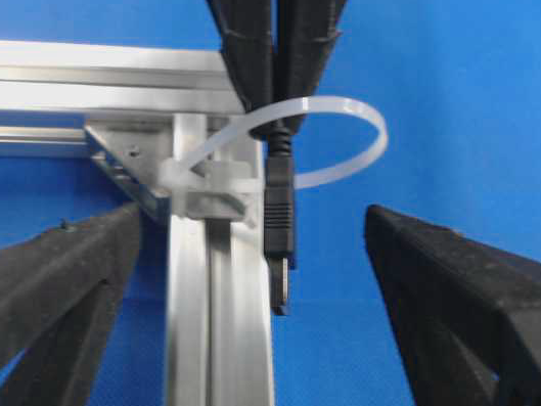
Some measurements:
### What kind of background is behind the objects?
A plain blue surface

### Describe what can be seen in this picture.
Silvery metal bars meet at a joint with a bracket in the corner, in front of a blue background. A pale curved strip loops out from the joint, and a dark tool with a thin shaft reaches down from the top beside it. Two blurry dark gripper fingers come in from the left and right edges.

### What depth does the camera see the spot at (18, 204) at? [mm] No need to be exact.
About 220 mm.

### Tell me if the spot at (237, 2) is farther away than the spot at (349, 397). Write 1 for yes and 0 for no.
0

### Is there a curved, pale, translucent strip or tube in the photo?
Yes, a pale translucent strip curves out in a loop near the top middle.

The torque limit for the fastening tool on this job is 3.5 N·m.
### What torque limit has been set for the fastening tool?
The torque limit is 3.5 N·m.

### So how far away from us is the corner bracket at (122, 160) in this picture? [mm] No need to be exact.
About 209 mm.

